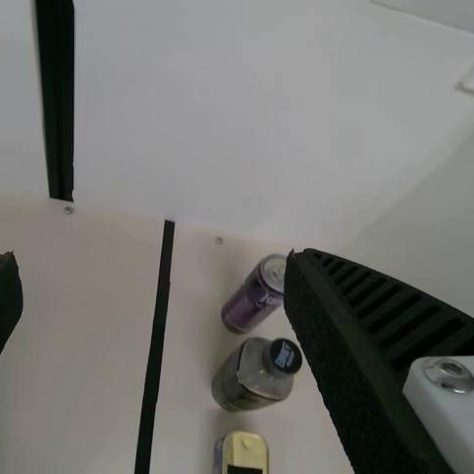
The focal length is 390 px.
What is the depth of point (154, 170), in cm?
57.1
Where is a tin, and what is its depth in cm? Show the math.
Location: (244, 452)
Edges: (213, 452), (268, 452)
Span in the image = 268 - 213 = 55 px
Physical span: about 6.6 cm
Distance from the camera = focal length * physical span / span in the image = 390 * 6.6 / 55 = 46.8 cm
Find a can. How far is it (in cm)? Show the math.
Location: (256, 293)
Edges: (244, 281), (277, 308)
Span in the image = sqrt((277 - 244)^2 + (308 - 281)^2) = 43 px
Physical span: about 5.4 cm
Distance from the camera = focal length * physical span / span in the image = 390 * 5.4 / 43 = 49.0 cm
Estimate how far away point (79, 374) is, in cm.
50.3
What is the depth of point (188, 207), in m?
0.64
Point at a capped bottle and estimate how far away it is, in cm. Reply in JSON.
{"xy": [254, 376], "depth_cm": 42.4}
